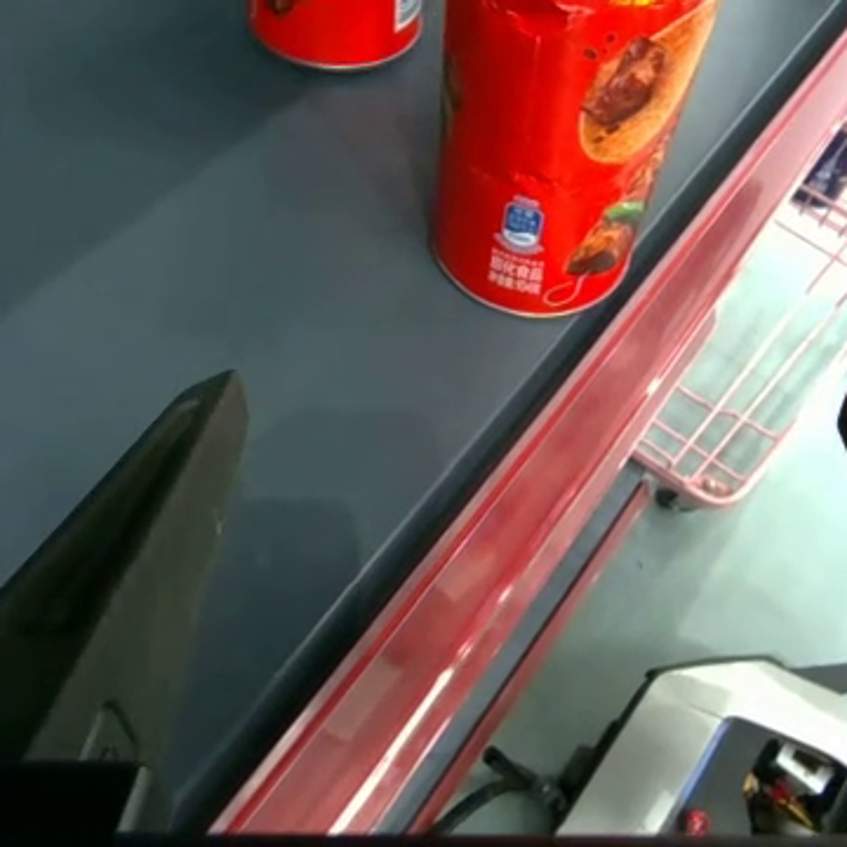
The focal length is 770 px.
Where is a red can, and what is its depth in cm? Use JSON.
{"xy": [568, 69], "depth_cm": 17.3}
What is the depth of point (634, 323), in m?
0.25
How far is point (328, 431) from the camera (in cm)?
21.7
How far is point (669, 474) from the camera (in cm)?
114.6
